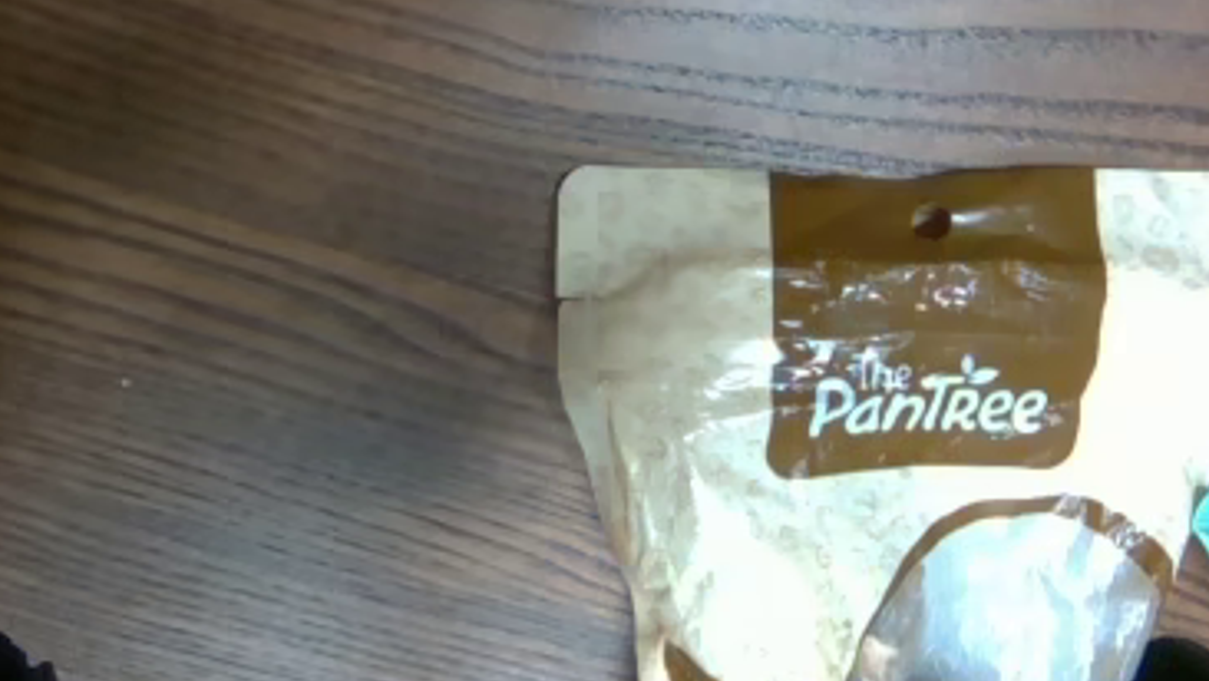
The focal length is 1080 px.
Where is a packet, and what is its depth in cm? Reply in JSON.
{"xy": [916, 378], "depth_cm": 21.7}
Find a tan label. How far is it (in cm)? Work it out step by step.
Location: (936, 269)
Opposite edges: (931, 179), (939, 463)
Size in pixels = sqrt((939 - 931)^2 + (463 - 179)^2) = 284 px
Actual size: about 5.9 cm
Depth = focal length * actual size / size in pixels = 1080 * 5.9 / 284 = 22.4 cm
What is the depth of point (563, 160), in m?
0.224
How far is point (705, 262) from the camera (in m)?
0.215
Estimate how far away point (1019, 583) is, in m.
0.235
